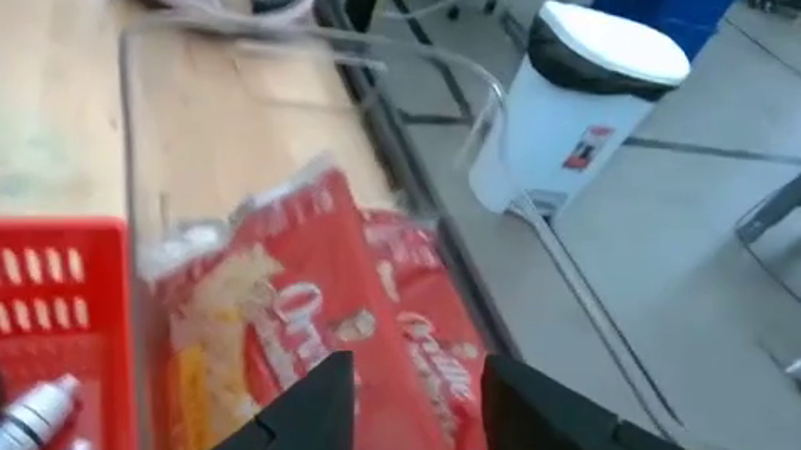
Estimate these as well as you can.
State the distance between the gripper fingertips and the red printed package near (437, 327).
118 mm

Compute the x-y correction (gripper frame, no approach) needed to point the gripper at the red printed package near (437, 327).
right 20 mm / down 42 mm

